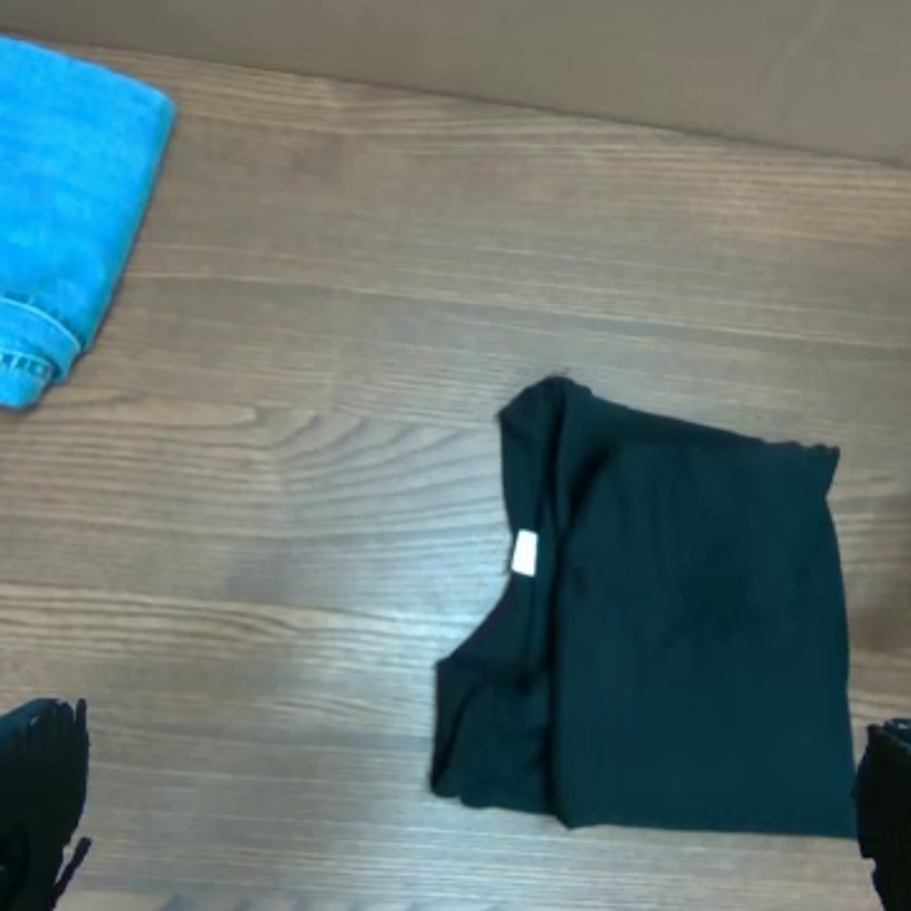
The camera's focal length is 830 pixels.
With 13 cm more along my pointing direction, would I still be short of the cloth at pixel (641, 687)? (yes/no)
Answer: yes
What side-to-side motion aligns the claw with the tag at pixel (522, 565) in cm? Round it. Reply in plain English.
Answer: Looks like 3 cm to the right.
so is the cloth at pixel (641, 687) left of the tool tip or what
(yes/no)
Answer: no
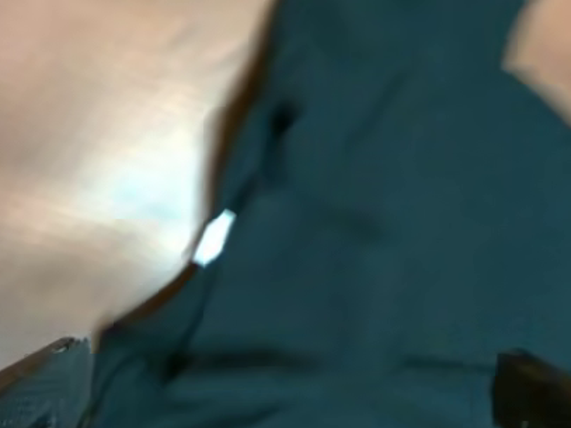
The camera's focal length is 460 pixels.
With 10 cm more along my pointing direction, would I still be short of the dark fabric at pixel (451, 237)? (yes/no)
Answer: yes
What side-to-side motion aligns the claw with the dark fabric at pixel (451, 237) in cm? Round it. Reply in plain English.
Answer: Looks like 13 cm to the right.
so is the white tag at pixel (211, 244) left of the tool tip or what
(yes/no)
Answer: yes
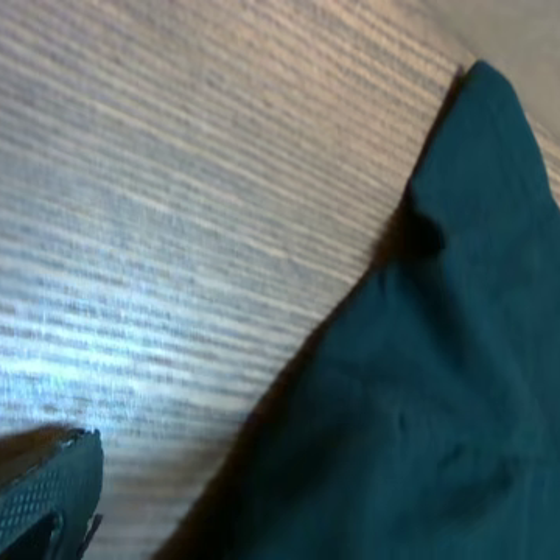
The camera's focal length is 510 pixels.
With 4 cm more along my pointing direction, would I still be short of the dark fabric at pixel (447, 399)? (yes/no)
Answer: yes
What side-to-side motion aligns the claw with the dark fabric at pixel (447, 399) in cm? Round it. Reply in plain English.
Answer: Looks like 4 cm to the right.
